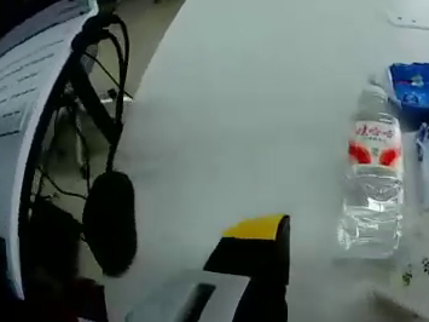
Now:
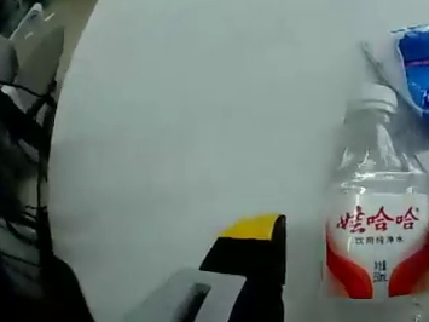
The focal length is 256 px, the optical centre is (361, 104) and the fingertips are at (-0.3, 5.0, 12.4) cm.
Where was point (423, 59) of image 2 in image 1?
[404, 81]
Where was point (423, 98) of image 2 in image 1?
[402, 97]
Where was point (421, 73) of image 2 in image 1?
[403, 87]
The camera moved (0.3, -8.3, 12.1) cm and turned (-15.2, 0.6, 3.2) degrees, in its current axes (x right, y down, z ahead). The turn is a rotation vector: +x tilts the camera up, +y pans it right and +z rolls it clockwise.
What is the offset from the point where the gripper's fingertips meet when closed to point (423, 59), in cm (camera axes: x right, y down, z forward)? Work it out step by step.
In image 1: (404, 81)
Lens distortion: small
With the camera's turn undone = (404, 81) rotated by (15.2, -0.6, -3.2) degrees = (400, 7)
Shift in y = 7 − 59 = -52 px
Pixels from centre = 7 − 104 = -97 px
Depth = (focal length × move down − pixels from centre × move ahead) / shift = (256 × (-8.3) − (-97) × 12.1) / (-52) = (-2124.8 − (-1173.7)) / (-52) = -951.1 / (-52) = 18.3 cm
Right of the camera ≈ 4.6 cm
Down from the camera ≈ -3.3 cm
Offset = (right, down, depth) − fingertips = (4.6, -3.3, 18.3) − (-0.3, 5.0, 12.4) = (4.9, -8.3, 5.9) cm
Between the fingers? no
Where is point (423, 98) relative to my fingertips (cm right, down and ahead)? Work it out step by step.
In image 1: (402, 97)
Lens distortion: small
With the camera's turn undone = (402, 97) rotated by (15.2, -0.6, -3.2) degrees = (399, 25)
Shift in y = 25 − 98 = -73 px
Pixels from centre = 25 − 104 = -79 px
Depth = (focal length × move down − pixels from centre × move ahead) / shift = (256 × (-8.3) − (-79) × 12.1) / (-73) = (-2124.8 − (-955.9)) / (-73) = -1168.9 / (-73) = 16.0 cm
Right of the camera = (x − centre x) × depth / focal length = (423 − 361) × 16.0 / 256 = 3.9 cm
Down from the camera = (y − centre y) × depth / focal length = (98 − 104) × 16.0 / 256 = -0.4 cm
Offset = (right, down, depth) − fingertips = (3.9, -0.4, 16.0) − (-0.3, 5.0, 12.4) = (4.2, -5.4, 3.6) cm
Between the fingers? no
